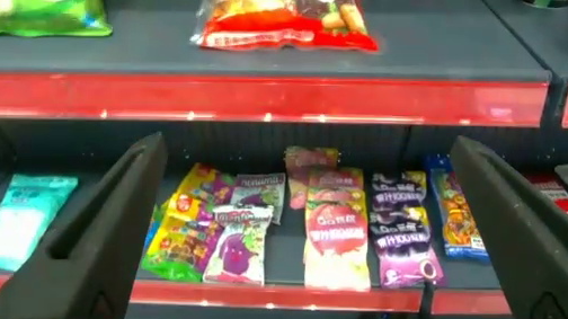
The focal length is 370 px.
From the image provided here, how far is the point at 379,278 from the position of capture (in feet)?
2.021

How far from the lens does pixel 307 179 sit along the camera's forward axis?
753 mm

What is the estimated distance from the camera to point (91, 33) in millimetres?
383

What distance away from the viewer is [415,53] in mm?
360

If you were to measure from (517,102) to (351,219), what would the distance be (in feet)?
1.235

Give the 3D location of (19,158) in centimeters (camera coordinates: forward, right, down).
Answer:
(79.8, -57.6, -0.2)

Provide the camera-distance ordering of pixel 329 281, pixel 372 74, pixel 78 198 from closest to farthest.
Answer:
pixel 372 74, pixel 329 281, pixel 78 198

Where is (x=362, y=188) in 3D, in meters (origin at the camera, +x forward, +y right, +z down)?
(0.728, 0.155, 0.059)

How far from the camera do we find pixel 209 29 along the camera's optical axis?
0.365 m

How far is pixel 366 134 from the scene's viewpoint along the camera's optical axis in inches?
29.41

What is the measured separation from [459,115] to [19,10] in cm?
43.7

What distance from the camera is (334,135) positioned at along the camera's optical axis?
0.752 metres

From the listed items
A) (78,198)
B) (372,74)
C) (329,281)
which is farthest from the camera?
(78,198)

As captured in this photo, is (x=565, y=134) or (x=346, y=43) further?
(x=565, y=134)

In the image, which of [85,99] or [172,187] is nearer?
[85,99]

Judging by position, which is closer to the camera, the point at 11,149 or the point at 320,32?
the point at 320,32

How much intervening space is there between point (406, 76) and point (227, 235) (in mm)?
427

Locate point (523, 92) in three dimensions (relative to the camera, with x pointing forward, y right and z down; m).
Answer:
(0.325, 0.212, -0.059)

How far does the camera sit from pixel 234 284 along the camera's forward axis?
0.599 metres

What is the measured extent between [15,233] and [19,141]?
0.735ft

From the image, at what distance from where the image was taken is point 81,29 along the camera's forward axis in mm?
383

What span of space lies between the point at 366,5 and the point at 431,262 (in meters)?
0.432

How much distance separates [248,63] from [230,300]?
0.426m
